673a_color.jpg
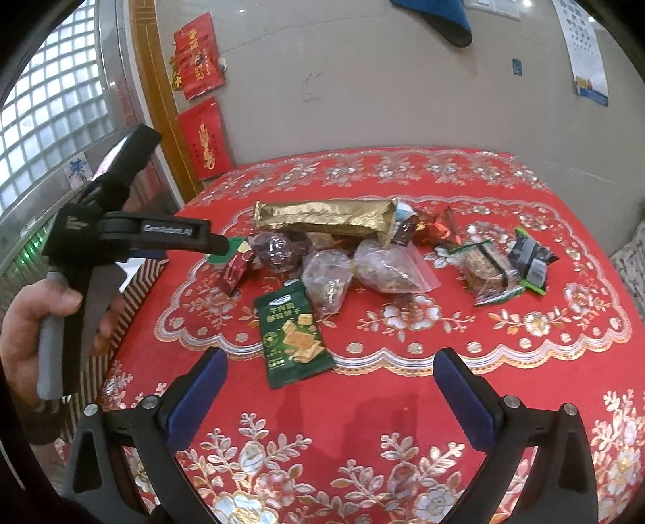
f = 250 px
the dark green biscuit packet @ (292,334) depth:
19.7 cm.
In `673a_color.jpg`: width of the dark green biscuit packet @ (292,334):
4.8 cm.
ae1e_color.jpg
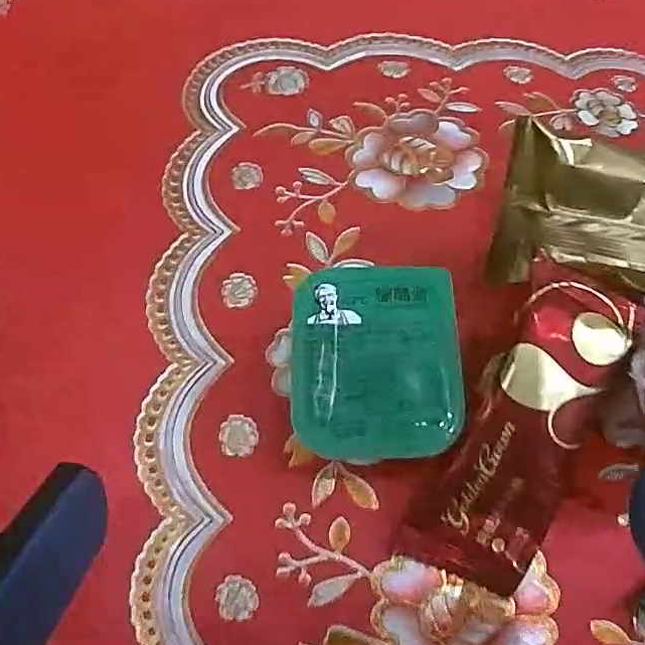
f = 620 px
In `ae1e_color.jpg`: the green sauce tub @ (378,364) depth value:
15.7 cm.
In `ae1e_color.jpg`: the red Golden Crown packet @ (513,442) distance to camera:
14.4 cm.
